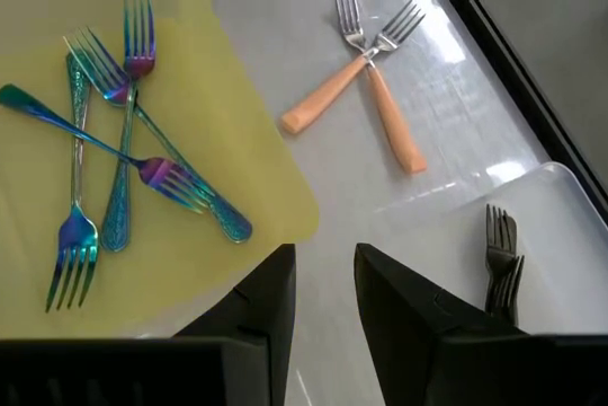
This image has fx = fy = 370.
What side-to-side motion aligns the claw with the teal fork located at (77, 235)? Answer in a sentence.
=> My estimate is 0.161 m left.
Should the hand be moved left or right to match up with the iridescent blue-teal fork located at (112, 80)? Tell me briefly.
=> Going by the photo, left.
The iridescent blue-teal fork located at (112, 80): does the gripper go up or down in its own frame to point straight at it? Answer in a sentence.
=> Move the gripper up.
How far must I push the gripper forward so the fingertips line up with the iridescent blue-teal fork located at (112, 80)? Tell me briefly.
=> Approximately 0.203 m.
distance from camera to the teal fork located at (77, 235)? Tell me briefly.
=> About 0.244 m.
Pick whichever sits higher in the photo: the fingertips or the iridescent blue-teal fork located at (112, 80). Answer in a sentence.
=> In the photo, the iridescent blue-teal fork located at (112, 80) appears higher than the fingertips.
